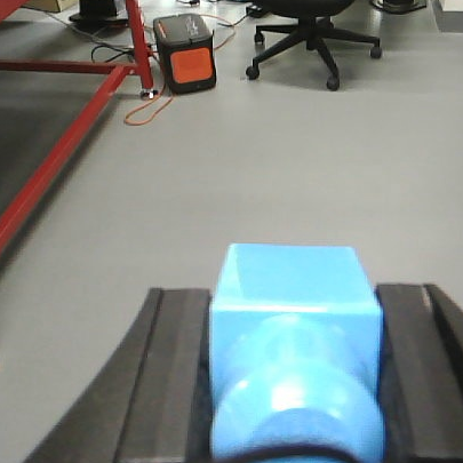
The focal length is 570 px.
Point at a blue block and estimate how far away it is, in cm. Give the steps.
Position in the image: (296, 312)
Edge pixels: (210, 356), (378, 356)
Span in pixels = 378 - 210 = 168 px
Actual span ~ 2.9 cm
Depth = focal length * actual span / span in pixels = 570 * 2.9 / 168 = 9.8 cm
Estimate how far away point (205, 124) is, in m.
2.25
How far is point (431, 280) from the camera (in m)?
1.57
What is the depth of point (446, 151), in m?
2.05
